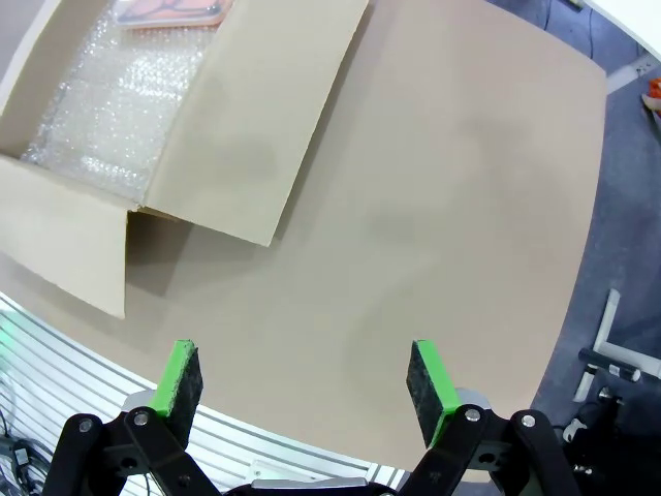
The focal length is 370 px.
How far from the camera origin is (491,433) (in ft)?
0.307

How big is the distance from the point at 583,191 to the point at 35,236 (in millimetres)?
634

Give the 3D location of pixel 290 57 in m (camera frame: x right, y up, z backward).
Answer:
(-0.039, 0.190, -0.326)

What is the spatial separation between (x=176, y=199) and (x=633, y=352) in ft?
4.878

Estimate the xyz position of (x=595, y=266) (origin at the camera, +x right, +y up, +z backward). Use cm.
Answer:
(107.5, -4.7, -125.8)

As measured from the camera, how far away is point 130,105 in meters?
0.375

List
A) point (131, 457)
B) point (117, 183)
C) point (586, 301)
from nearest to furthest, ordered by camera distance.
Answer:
point (131, 457) < point (117, 183) < point (586, 301)

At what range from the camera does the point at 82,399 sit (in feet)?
1.728

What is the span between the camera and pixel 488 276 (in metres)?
0.388

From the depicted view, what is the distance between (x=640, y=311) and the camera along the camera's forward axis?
1.258 metres

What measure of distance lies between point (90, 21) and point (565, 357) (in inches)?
67.32

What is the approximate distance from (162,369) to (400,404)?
0.884 feet

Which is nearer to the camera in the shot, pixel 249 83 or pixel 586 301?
pixel 249 83

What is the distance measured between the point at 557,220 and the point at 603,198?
4.093ft

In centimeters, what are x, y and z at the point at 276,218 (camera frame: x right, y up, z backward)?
(-5.3, 3.5, -35.7)

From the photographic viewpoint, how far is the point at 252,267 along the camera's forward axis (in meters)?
0.385

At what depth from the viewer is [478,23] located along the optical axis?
0.389 meters

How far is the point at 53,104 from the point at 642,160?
6.708ft

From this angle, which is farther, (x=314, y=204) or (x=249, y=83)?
(x=314, y=204)

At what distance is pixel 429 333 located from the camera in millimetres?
387

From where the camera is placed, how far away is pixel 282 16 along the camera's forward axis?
0.311 metres

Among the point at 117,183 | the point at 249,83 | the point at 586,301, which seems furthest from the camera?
the point at 586,301

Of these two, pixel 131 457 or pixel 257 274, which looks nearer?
pixel 131 457
